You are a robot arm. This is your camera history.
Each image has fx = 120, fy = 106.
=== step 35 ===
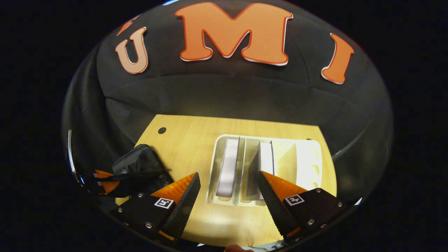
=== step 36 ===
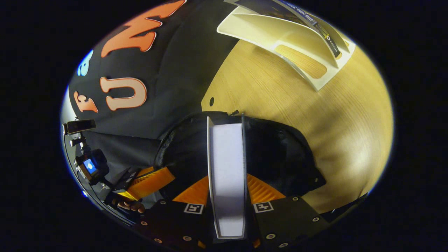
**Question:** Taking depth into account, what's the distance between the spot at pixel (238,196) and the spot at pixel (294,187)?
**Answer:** 15 centimeters

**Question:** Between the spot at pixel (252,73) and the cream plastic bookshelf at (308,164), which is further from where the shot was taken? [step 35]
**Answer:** the spot at pixel (252,73)

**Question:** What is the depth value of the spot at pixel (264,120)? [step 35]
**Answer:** 58 centimeters

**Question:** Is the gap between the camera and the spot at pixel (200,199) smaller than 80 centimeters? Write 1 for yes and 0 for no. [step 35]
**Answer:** 1

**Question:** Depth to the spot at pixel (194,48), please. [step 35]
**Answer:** 27 centimeters

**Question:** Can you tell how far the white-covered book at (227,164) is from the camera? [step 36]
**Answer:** 11 centimeters

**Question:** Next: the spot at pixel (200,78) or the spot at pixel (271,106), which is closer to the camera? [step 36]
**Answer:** the spot at pixel (271,106)

